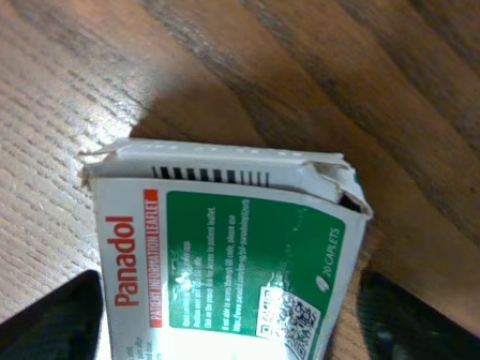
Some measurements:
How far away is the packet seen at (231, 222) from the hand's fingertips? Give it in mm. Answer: The packet seen at (231, 222) is 39 mm away.
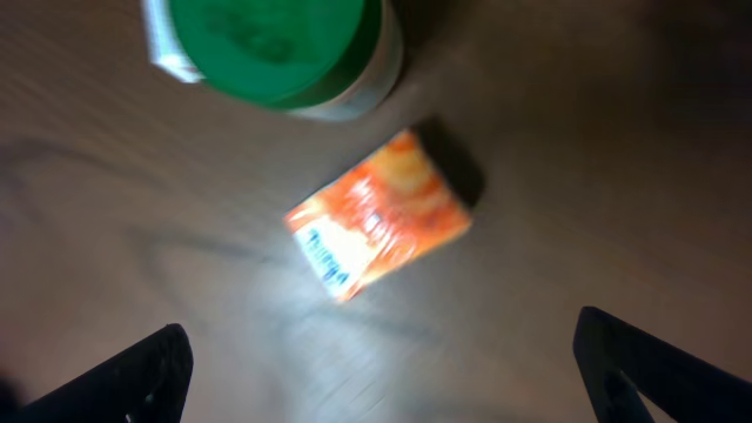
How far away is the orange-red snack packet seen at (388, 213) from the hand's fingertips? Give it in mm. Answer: The orange-red snack packet seen at (388, 213) is 82 mm away.
